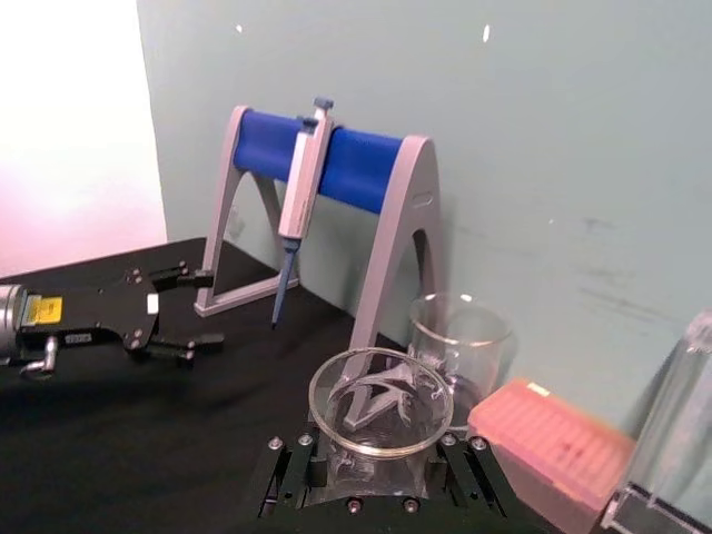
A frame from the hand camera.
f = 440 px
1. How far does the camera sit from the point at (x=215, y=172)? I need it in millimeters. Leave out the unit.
834
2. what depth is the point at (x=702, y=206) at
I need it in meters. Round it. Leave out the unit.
0.31
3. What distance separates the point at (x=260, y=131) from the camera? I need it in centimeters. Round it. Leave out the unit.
51
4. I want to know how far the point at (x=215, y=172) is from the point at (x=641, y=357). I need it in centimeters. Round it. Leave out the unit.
74
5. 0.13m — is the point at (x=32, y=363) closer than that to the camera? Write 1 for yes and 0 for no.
0
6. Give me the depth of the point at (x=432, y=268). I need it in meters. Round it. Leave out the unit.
0.44
